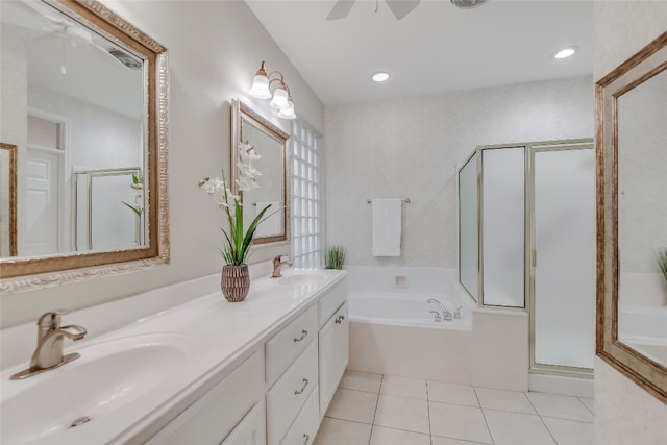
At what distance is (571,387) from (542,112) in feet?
7.69

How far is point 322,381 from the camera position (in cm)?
149

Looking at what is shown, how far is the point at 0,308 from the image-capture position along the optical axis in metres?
0.68

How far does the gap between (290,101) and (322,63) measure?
73 cm

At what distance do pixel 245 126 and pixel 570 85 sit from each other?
2.99 meters

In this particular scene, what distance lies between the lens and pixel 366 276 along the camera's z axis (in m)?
3.17

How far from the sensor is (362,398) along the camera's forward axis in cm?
191

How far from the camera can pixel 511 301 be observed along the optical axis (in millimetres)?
2039

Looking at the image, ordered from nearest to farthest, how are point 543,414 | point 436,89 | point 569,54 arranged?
1. point 543,414
2. point 569,54
3. point 436,89

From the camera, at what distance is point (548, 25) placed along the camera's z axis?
194cm

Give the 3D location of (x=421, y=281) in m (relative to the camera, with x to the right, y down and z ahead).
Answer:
(0.93, 0.63, 3.02)

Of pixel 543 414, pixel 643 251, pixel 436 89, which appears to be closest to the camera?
pixel 643 251

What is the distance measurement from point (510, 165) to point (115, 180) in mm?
2298

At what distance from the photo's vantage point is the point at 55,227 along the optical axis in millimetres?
797

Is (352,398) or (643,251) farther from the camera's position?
(352,398)

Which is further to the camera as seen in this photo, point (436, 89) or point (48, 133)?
point (436, 89)

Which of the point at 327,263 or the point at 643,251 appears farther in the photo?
the point at 327,263

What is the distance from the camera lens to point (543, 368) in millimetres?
1991

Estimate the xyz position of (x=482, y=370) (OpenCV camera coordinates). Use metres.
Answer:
(1.05, 1.05, 2.03)

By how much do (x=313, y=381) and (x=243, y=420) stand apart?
0.61m

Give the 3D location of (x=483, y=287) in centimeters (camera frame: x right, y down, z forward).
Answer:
(110, 47, 210)

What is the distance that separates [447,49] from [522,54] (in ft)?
2.08

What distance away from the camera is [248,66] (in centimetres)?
173
